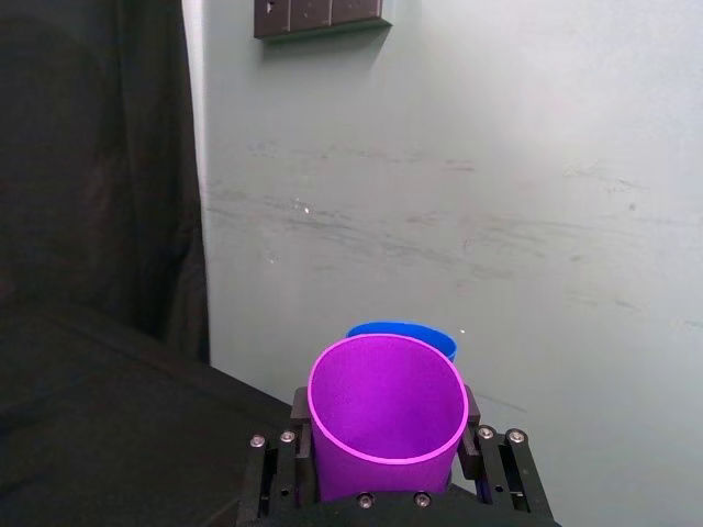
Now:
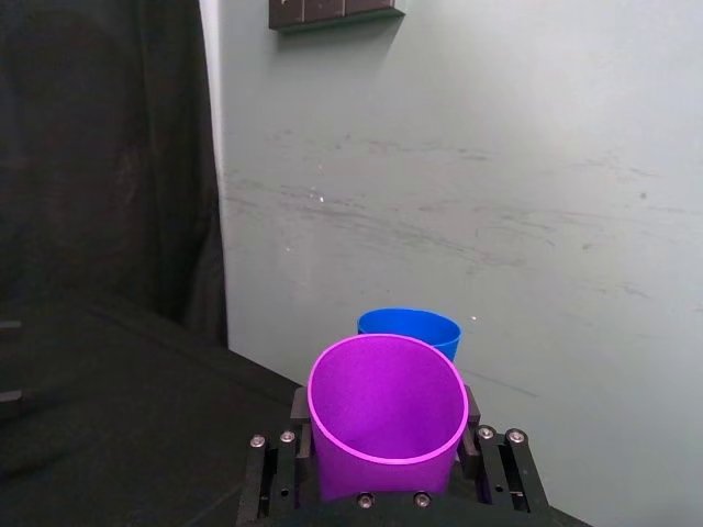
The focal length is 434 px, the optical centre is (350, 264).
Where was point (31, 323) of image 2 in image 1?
out of view
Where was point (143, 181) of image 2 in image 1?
[121, 191]
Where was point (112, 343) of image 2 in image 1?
[85, 360]
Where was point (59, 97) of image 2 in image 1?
[33, 102]
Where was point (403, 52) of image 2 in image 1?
[390, 62]
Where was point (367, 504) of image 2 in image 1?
on the gripper
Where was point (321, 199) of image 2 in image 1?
[306, 210]
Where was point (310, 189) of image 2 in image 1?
[294, 200]
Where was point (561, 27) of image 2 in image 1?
[549, 40]
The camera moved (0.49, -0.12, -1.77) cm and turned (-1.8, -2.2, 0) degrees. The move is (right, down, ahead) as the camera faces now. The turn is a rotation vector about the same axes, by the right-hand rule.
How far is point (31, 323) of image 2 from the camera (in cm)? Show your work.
In image 1: out of view, so can't triangulate
Estimated depth ≈ 63.3 cm
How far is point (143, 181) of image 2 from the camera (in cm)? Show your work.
In image 1: (121, 191)
Lens distortion: small
Without the rotation = (121, 191) rotated by (1.8, 2.2, 0) degrees = (141, 178)
Disparity in y = 178 − 181 = -3 px, too small to triangulate
Estimated depth ≈ 84.5 cm
